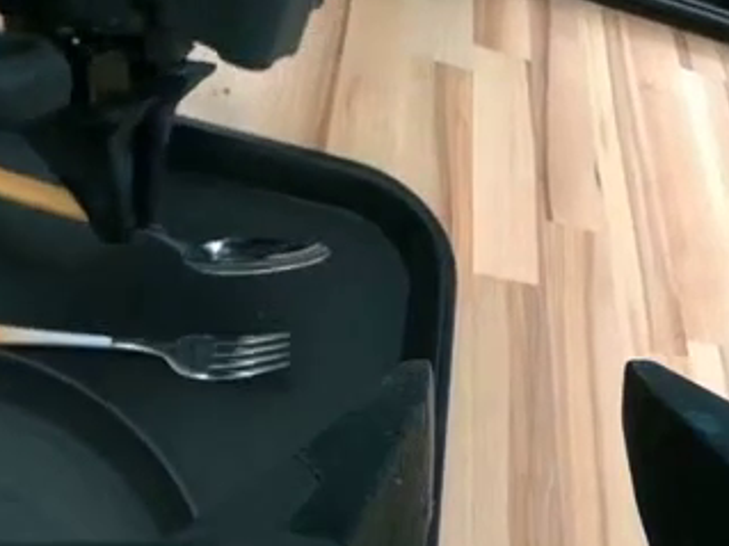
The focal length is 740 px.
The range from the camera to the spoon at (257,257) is 400 mm.
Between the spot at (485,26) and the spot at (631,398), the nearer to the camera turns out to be the spot at (631,398).
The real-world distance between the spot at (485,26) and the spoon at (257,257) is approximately 297 mm.
